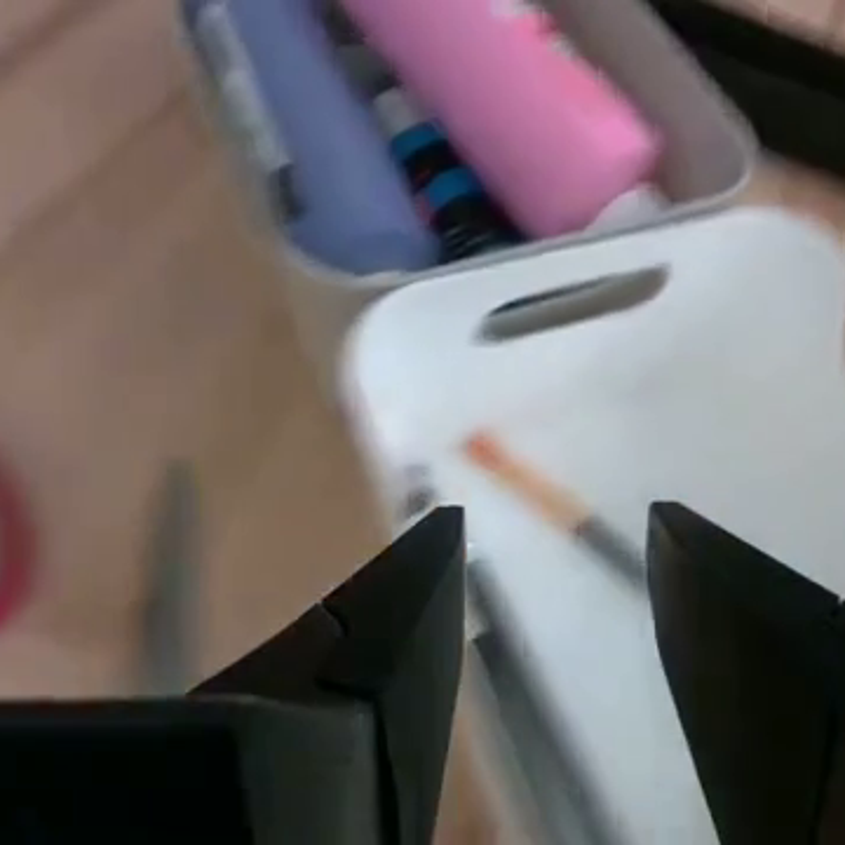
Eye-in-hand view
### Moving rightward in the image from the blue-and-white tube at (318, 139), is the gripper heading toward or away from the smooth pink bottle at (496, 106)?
Toward.

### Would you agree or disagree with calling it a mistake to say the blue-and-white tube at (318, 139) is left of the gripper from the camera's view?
Disagree.

